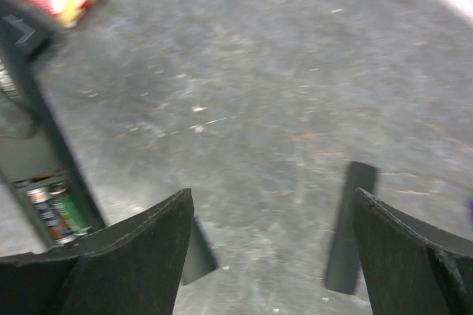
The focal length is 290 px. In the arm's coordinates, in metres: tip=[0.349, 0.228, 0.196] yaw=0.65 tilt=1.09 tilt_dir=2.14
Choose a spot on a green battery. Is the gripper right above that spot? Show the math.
Green battery: pixel (66, 206)
Going straight down, the gripper lands at: (250, 207)
Offset right in the picture ≈ -0.124 m
Offset up in the picture ≈ -0.005 m
Picture right, in the arm's axes = (cos(yaw), sin(yaw)) = (cos(0.65), sin(0.65)) = (0.796, 0.605)
Picture up, in the arm's axes = (-sin(yaw), cos(yaw)) = (-0.605, 0.796)
Move = offset right × picture right + offset up × picture up = -0.124 × (0.796, 0.605) + (-0.005) × (-0.605, 0.796) = (-0.096, -0.079) m
Goal = tip + move = (0.349, 0.228) + (-0.096, -0.079) = (0.253, 0.149) m
Distance to move = √((-0.096)² + (-0.079)²) = 0.124 m
Lined up (within 0.02 m)? 0.124 ≥ 0.02, so no
